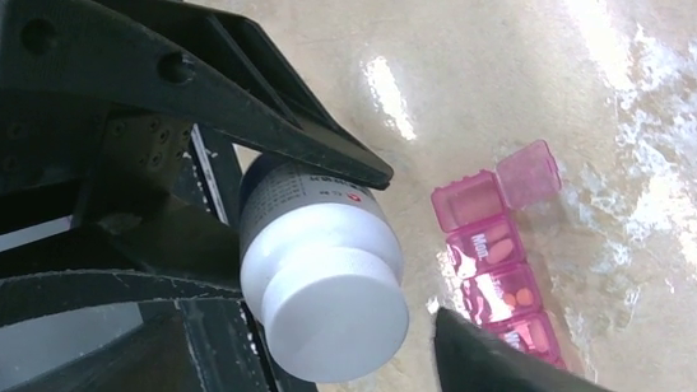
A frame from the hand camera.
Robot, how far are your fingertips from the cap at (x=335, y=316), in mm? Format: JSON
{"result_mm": 20}
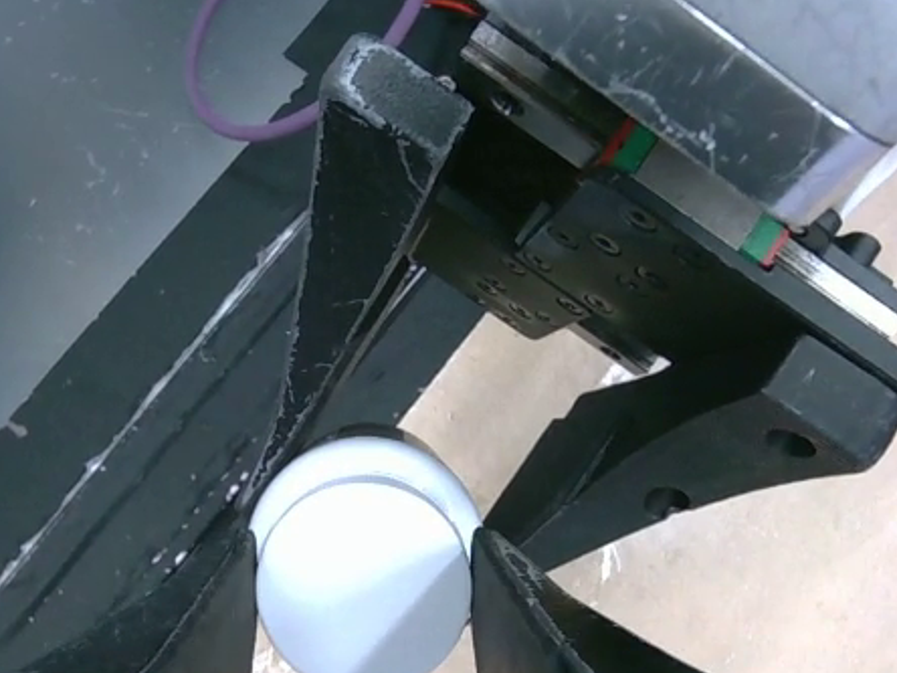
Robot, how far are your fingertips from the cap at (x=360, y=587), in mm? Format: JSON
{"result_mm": 12}
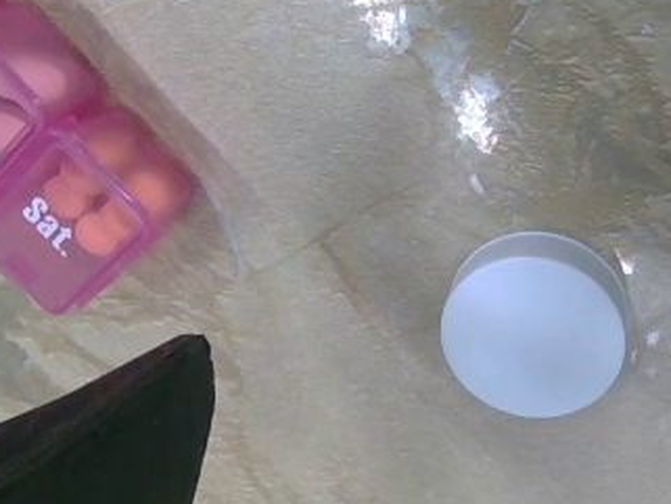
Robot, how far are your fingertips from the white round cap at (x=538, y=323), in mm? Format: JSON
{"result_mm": 26}
